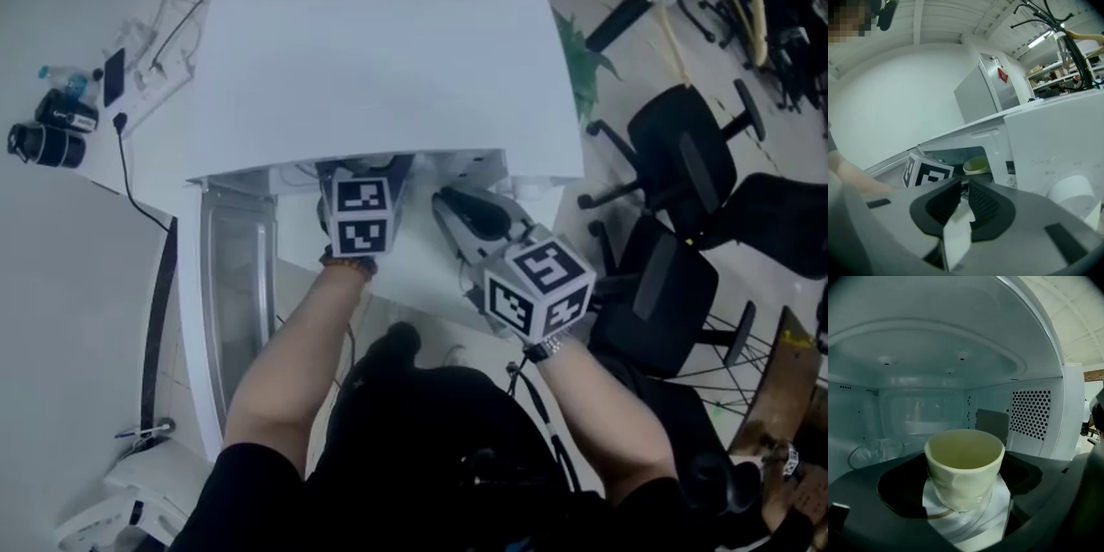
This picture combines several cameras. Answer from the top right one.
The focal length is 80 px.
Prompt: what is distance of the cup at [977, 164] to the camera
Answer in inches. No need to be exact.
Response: 10

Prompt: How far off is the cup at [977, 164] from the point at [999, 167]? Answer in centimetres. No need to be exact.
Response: 16

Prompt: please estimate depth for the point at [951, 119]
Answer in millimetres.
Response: 1033

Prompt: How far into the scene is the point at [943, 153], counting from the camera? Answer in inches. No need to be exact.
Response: 14

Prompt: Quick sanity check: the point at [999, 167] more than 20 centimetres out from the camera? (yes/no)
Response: no

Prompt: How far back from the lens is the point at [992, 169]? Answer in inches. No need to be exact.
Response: 4

